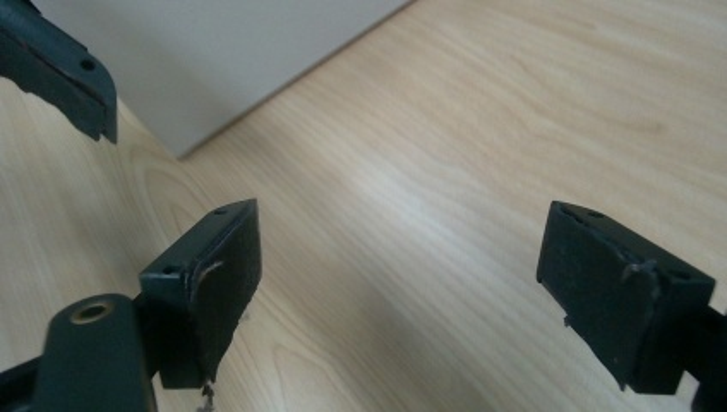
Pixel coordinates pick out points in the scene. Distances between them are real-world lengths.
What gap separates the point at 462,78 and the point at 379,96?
5.5cm

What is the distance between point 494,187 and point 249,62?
164 millimetres

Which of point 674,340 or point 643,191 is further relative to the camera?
point 643,191

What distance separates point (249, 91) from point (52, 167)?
5.73 inches

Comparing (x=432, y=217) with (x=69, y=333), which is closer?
(x=69, y=333)

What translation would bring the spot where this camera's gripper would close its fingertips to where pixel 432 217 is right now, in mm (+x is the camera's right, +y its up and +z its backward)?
(27, 1, -80)

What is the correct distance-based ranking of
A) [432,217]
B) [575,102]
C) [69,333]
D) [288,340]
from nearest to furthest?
[69,333] < [288,340] < [432,217] < [575,102]

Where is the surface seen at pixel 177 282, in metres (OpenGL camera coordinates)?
(-0.031, -0.013, -0.062)

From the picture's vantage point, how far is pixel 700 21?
0.243m

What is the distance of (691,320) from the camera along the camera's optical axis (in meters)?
0.063

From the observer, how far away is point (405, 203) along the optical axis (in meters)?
0.199

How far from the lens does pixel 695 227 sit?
0.564 feet

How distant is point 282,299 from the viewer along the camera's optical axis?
0.180 meters

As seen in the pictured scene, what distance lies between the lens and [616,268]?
71 mm

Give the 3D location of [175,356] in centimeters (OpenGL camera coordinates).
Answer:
(-3.3, -2.7, -6.5)

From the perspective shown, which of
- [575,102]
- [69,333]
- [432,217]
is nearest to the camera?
[69,333]

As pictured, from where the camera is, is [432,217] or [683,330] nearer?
[683,330]

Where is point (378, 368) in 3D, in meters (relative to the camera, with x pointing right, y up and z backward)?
(0.006, -0.069, -0.158)

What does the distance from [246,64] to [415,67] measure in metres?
0.111

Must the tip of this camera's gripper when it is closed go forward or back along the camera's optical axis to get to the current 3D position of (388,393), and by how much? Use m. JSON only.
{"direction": "forward", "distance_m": 0.040}

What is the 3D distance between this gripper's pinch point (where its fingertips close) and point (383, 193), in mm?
93

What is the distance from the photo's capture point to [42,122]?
0.277 metres

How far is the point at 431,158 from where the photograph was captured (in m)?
0.212

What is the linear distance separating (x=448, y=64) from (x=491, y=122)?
2.32 inches

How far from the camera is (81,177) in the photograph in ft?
0.794

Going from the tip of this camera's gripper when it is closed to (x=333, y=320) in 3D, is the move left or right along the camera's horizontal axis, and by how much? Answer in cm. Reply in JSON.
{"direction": "left", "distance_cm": 2.2}

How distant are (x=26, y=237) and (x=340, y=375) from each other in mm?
209
